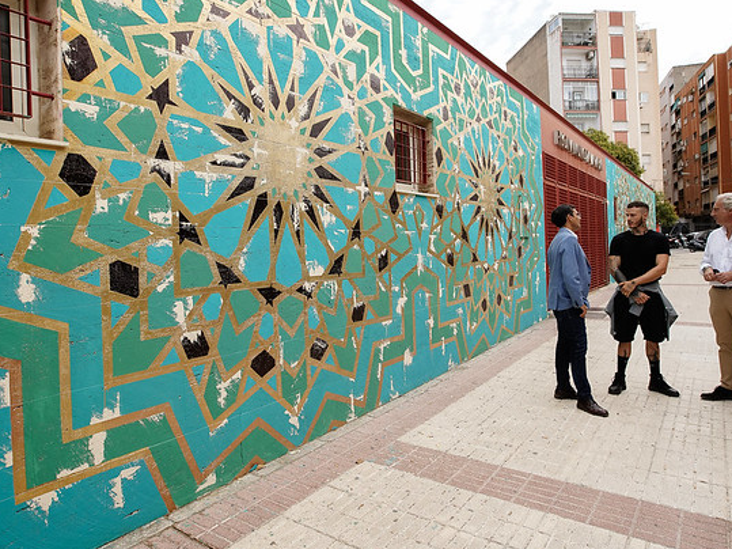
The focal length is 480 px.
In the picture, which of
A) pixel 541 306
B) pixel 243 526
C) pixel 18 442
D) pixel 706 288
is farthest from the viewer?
pixel 706 288

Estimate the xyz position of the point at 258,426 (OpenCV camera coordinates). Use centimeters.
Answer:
(-82, 115, 374)

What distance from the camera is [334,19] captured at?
4.51 metres

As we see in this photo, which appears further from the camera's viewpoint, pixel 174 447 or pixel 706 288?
pixel 706 288

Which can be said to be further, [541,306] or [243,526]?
[541,306]

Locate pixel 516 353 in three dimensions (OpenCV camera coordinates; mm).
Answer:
(2298, 1203, 7481)

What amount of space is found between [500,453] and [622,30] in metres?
51.6

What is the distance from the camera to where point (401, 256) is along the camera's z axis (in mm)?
5569

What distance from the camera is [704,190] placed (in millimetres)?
54220

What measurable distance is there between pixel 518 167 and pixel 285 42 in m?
6.31

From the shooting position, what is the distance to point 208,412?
3.35 meters

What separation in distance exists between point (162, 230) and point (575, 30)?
51.7 metres

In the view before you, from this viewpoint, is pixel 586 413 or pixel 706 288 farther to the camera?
pixel 706 288

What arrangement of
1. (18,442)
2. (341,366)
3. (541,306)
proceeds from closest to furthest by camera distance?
(18,442)
(341,366)
(541,306)

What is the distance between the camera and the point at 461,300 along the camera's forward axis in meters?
6.87

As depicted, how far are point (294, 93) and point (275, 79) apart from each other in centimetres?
23

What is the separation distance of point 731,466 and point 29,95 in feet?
17.1

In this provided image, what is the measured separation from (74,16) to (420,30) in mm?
4422

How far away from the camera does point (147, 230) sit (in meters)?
2.98

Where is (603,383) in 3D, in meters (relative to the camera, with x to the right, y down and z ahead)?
(2.83, 1.30, 5.87)

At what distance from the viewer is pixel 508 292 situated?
8.55 meters

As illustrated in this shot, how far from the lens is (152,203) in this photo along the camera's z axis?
9.88 feet

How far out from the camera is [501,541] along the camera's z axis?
2.80m
